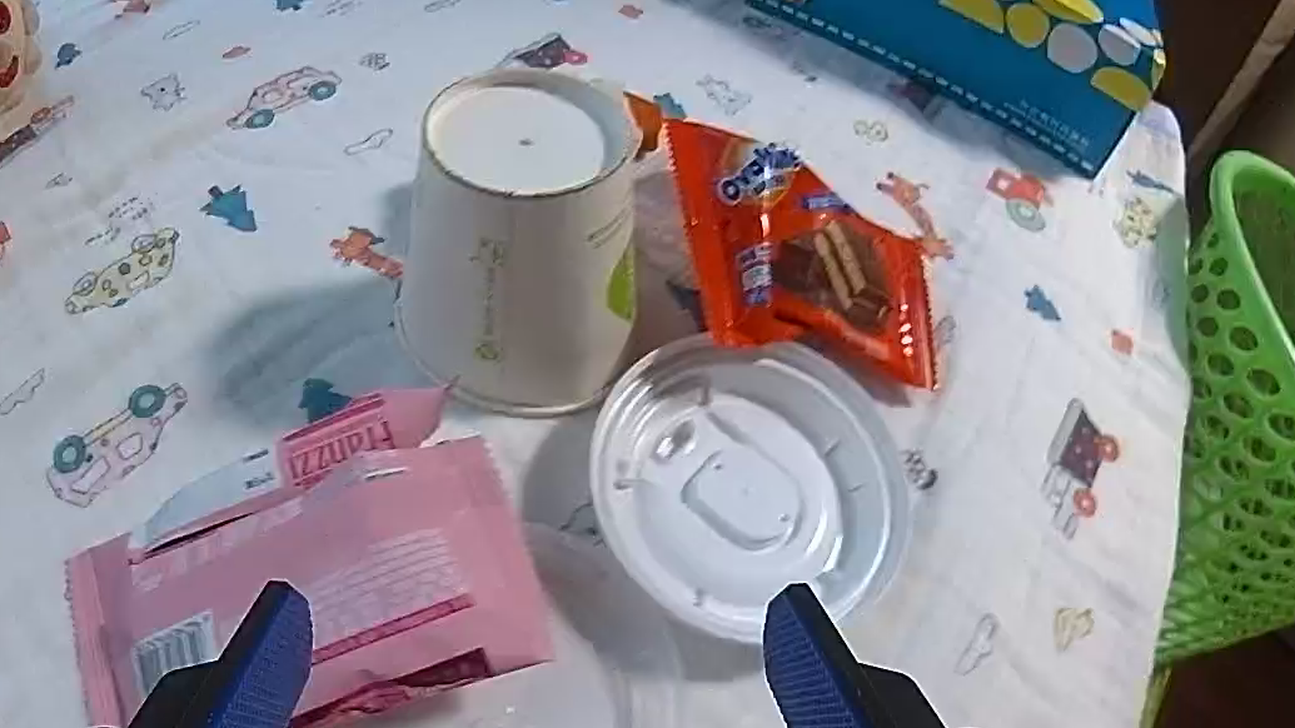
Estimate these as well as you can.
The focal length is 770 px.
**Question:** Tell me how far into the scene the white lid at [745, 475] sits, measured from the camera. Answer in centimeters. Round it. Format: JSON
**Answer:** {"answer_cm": 22}

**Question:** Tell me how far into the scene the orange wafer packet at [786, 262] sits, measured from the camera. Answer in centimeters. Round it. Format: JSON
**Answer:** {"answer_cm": 23}

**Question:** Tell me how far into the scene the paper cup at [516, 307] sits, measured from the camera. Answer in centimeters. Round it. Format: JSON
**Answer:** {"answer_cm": 20}

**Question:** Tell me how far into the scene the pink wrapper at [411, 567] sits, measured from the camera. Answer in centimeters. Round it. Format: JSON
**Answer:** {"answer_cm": 17}

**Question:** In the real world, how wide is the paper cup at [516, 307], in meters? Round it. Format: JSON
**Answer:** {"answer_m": 0.06}

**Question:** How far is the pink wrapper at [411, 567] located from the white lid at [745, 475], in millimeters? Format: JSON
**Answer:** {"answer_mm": 104}

